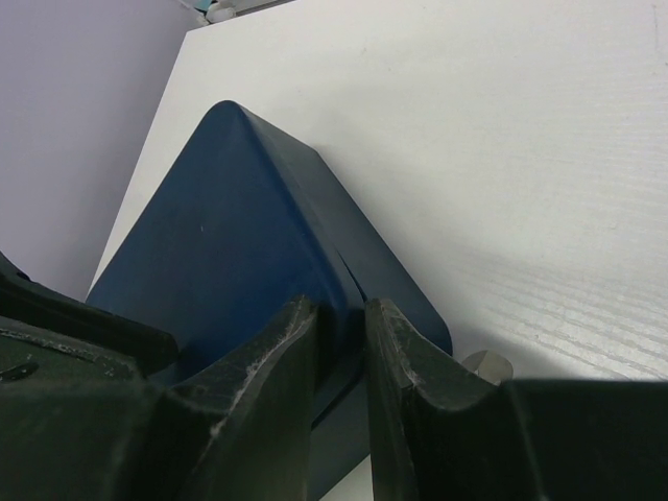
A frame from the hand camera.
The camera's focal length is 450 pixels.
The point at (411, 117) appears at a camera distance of 232 mm.
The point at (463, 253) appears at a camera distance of 189 mm.
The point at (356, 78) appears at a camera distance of 273 mm.
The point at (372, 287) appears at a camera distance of 156 mm.
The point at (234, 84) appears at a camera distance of 387 mm.
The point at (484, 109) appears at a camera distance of 202 mm.
